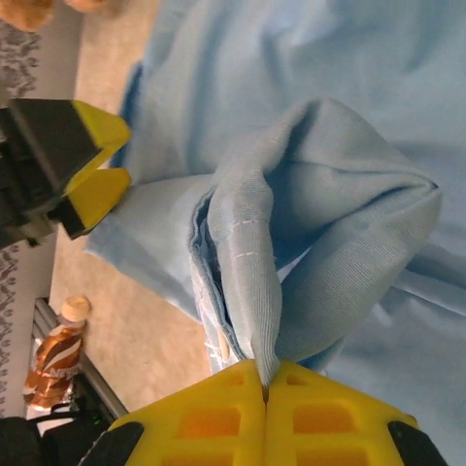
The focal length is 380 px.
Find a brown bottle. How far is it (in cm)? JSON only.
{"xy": [51, 349], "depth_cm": 50.3}
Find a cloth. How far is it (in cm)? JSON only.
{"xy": [270, 291], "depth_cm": 8.8}
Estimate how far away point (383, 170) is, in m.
0.107
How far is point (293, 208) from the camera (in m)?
0.117
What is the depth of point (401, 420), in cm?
6.4
